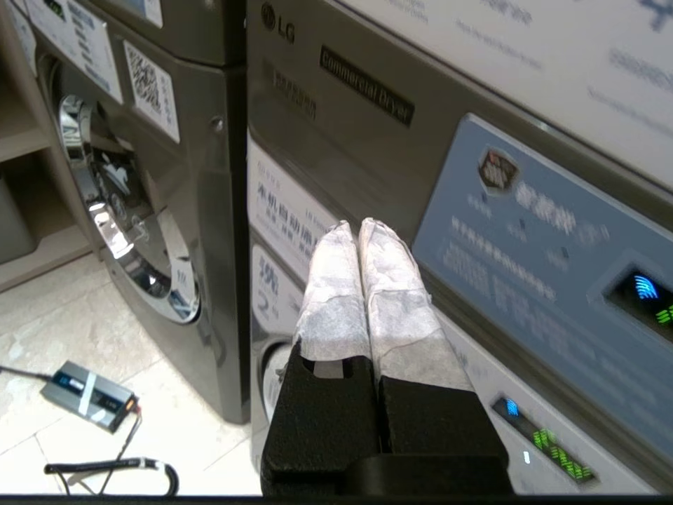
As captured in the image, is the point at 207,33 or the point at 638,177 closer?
the point at 638,177

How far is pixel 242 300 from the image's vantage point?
2.501ft

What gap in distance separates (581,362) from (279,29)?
0.876 ft

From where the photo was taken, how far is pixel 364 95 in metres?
0.266

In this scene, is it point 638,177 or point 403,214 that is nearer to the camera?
point 638,177

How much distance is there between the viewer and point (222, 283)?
2.373 feet

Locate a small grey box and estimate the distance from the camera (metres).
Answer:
[88,395], 1.140 metres

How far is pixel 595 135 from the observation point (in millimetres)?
186

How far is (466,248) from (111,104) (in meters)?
0.550

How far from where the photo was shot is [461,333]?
0.994 feet

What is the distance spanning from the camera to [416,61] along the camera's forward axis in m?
0.229

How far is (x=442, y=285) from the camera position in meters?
0.294

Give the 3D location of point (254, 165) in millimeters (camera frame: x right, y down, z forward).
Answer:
(-75, -80, 415)

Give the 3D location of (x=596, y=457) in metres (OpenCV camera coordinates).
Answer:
(0.151, 0.119, 0.272)

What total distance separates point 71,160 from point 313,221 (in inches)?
32.15

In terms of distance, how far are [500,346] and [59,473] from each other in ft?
3.878

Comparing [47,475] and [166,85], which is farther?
[47,475]

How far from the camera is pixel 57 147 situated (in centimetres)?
110.7
